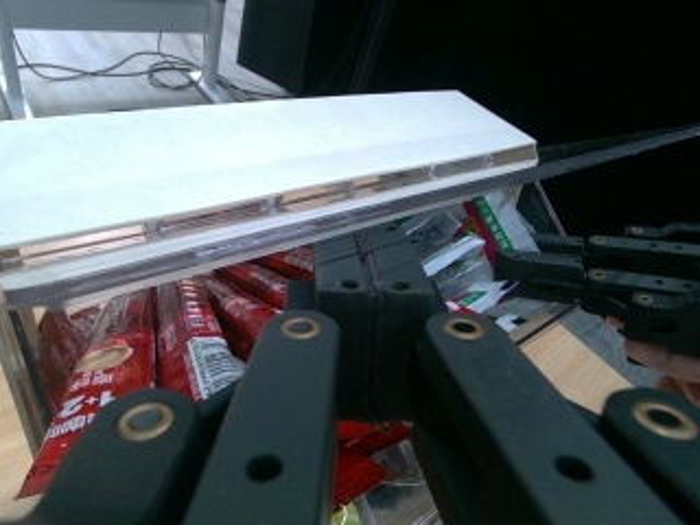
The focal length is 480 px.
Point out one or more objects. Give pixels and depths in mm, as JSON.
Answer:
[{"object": "red sticks", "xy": [178, 340], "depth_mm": 147}]

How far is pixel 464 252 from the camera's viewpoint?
9.66 inches

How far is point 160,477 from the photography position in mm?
50

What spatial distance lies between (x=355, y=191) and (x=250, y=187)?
0.049m

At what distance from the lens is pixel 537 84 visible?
1.204 metres

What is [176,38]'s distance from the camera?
2.412 meters

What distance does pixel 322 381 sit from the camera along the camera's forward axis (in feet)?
0.211

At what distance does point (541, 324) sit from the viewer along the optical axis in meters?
0.247

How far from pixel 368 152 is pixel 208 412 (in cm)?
16.7

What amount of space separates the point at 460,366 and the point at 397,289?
0.086 feet

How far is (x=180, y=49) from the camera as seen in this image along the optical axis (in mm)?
2344

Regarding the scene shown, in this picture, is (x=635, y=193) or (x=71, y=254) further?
(x=635, y=193)

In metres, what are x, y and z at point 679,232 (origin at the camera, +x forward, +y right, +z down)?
(0.247, 0.166, -0.015)

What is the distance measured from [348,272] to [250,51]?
7.335ft

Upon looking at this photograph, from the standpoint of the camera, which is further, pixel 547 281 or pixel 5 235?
pixel 547 281

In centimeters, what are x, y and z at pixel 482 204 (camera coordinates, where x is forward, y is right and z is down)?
(25.8, 7.0, -3.1)

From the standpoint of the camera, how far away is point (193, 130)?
185mm
